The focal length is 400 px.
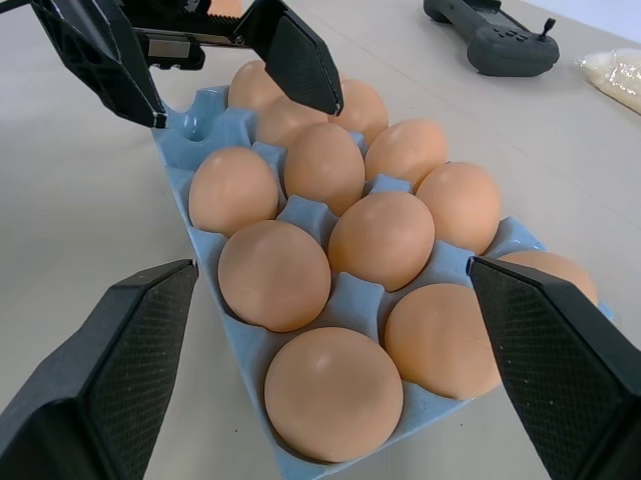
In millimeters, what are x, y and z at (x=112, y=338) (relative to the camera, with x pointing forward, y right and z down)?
(63, -33, 16)

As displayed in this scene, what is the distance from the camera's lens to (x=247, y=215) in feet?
0.551

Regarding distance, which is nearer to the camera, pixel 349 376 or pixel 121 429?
pixel 121 429

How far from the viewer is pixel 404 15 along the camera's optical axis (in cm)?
51.7

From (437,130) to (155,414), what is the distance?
188mm

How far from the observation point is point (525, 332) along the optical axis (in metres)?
0.077

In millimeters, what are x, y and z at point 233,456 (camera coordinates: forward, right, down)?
(136, -29, 76)

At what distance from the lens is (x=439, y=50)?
0.437 m

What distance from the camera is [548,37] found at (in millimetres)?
396

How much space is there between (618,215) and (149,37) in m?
0.288

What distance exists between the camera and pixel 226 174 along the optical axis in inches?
6.59

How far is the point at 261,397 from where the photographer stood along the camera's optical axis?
12.6 centimetres

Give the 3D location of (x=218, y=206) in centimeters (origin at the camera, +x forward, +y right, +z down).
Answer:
(16.5, -4.1, -1.3)

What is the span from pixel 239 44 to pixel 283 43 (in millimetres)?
24

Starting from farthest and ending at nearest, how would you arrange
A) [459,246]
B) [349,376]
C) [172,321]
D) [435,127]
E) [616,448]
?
[435,127] > [459,246] > [349,376] > [172,321] > [616,448]

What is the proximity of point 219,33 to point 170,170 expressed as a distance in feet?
0.222

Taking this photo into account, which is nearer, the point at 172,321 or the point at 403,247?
the point at 172,321

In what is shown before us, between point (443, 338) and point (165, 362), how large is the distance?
0.288 ft

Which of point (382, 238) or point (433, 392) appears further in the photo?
point (382, 238)

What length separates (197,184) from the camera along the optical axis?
6.68 inches

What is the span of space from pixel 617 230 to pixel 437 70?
236 mm

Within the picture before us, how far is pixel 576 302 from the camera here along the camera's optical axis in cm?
7.0

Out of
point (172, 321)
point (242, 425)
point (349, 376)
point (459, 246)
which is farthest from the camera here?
point (459, 246)
